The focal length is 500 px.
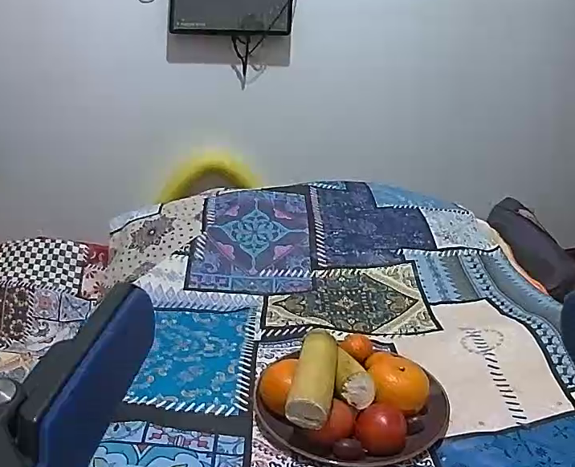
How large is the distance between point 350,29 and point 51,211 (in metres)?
1.261

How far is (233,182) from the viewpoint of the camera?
68.02 inches

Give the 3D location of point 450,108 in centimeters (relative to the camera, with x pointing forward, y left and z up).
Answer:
(172.1, -60.5, 45.8)

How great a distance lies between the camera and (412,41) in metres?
1.606

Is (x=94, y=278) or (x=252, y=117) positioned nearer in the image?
(x=94, y=278)

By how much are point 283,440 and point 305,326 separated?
0.233 m

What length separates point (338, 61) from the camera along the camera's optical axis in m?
1.609

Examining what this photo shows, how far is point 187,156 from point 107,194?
12.94 inches

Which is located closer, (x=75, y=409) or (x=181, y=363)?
(x=75, y=409)

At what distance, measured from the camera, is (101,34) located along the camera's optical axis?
1480mm

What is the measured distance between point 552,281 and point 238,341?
57.19 inches

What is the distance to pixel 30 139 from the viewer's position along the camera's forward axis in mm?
1574

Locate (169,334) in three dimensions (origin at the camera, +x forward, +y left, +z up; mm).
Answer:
(635, 157, -136)

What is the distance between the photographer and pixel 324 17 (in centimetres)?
154.3

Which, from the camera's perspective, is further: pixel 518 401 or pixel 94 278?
pixel 94 278

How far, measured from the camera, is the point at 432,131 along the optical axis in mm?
1747

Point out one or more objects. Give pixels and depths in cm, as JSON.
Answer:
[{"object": "dark brown plate", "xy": [435, 424], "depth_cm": 44.9}]

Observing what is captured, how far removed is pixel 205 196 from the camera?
99.1 centimetres
